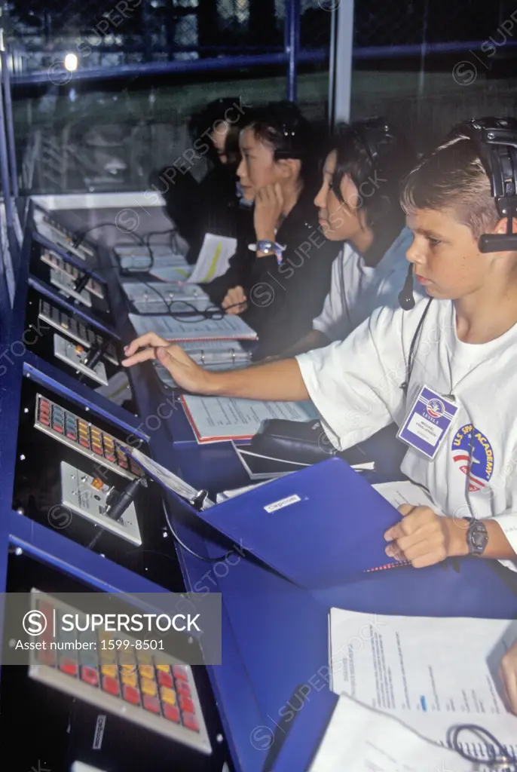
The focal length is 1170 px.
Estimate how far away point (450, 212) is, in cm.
175.3
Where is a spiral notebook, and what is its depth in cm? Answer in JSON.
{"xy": [194, 329], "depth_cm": 263.8}
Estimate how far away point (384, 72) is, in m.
3.783
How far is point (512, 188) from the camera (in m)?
1.704
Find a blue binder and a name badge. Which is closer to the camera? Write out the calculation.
Blue binder: at (311, 523), depth ≈ 164.7 cm
Name badge: at (427, 422), depth ≈ 188.4 cm
Comparison: 164.7 < 188.4
Answer: blue binder
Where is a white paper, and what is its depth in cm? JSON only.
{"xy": [238, 415], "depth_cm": 221.1}
